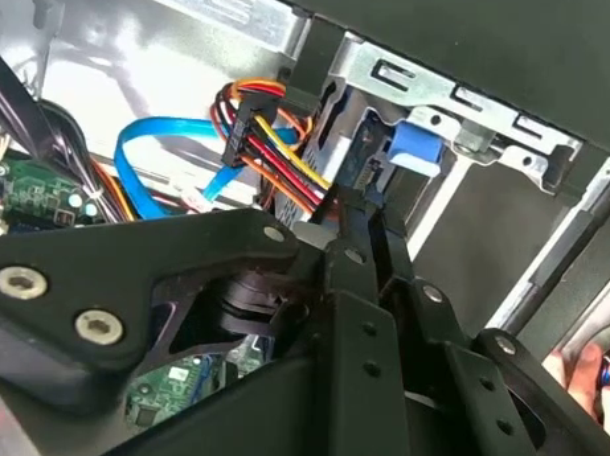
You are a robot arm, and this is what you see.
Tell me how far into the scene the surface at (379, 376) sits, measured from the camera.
Around 8.0 centimeters
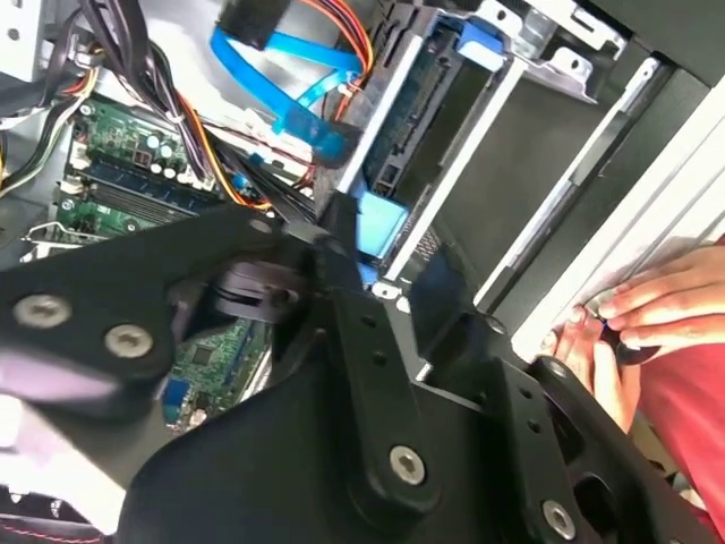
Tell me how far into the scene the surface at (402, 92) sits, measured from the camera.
Around 18.1 centimeters
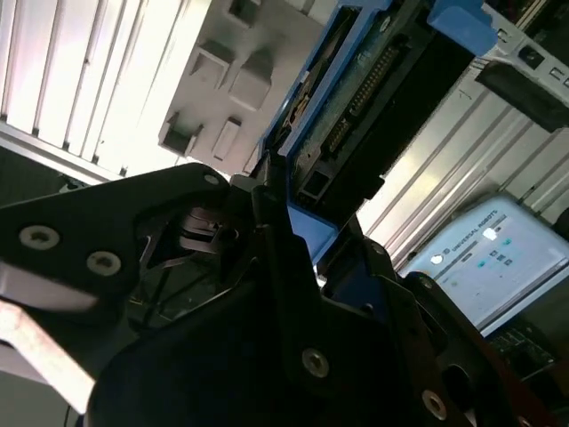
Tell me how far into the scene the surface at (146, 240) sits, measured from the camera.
Around 9.1 centimeters
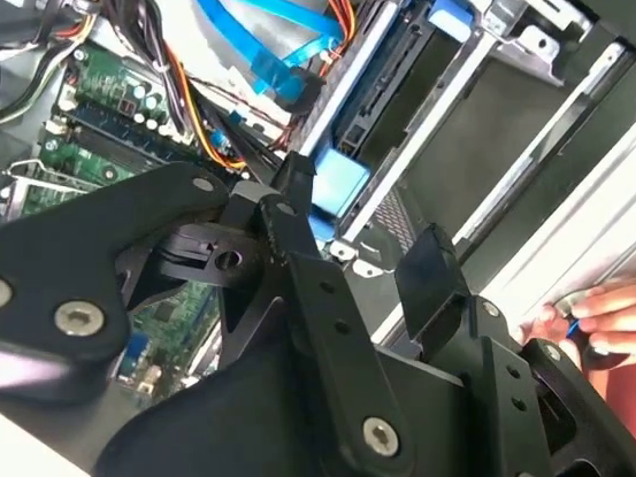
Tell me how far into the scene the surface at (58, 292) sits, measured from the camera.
Around 6.5 centimeters
